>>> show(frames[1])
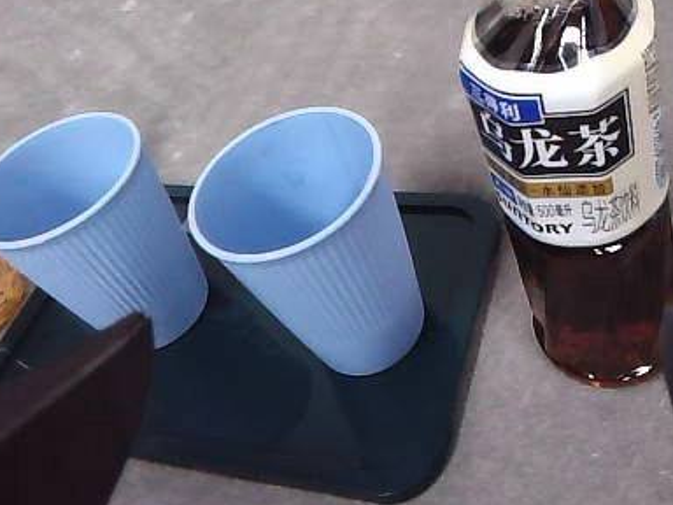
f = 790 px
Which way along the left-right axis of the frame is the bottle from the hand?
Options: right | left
right
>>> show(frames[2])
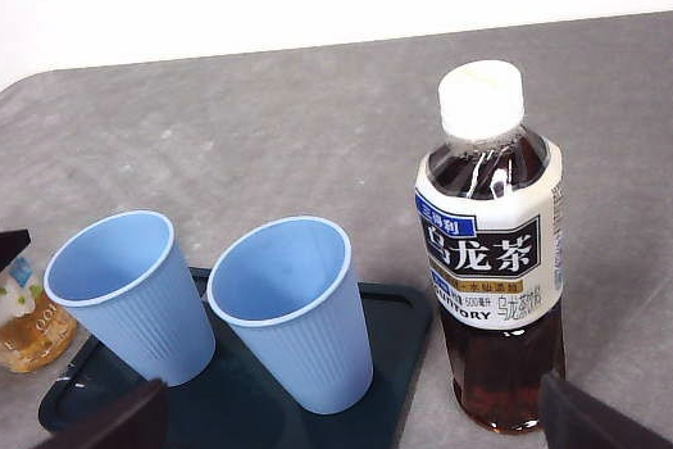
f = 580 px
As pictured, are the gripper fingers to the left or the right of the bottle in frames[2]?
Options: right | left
left
